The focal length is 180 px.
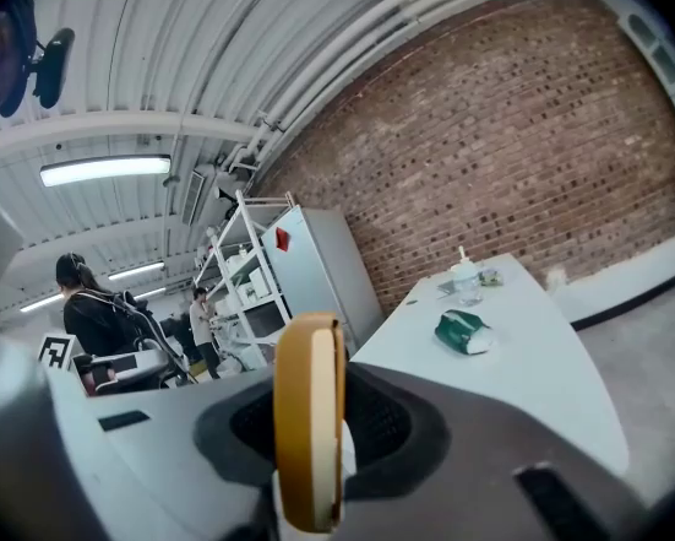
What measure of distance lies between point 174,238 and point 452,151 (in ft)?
15.726

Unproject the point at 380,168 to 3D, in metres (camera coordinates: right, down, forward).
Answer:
(0.359, -0.836, 1.403)

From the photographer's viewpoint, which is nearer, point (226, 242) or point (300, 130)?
point (300, 130)

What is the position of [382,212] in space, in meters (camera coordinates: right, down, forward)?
(0.381, -0.480, 1.495)

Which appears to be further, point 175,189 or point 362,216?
point 175,189

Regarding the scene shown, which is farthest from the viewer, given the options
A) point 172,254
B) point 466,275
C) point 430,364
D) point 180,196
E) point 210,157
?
point 172,254

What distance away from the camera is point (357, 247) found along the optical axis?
1.712m

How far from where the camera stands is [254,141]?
153.3cm

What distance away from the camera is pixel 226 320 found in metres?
2.579

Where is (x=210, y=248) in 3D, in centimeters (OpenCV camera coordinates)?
(-193.1, -33.7, 245.4)

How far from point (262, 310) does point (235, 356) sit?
819 millimetres

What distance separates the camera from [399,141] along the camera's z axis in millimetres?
1250

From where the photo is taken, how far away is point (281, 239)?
52.24 inches

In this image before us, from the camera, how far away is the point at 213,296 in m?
3.060

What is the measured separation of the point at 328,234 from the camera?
134.8 cm

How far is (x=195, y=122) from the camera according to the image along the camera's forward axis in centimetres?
118.2

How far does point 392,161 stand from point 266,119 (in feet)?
3.983

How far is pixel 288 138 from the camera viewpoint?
175.4cm

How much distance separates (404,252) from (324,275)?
2.362 feet

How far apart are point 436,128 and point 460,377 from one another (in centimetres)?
153.7

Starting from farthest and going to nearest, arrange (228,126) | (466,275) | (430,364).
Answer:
(228,126)
(466,275)
(430,364)

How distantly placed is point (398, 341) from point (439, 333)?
156 millimetres
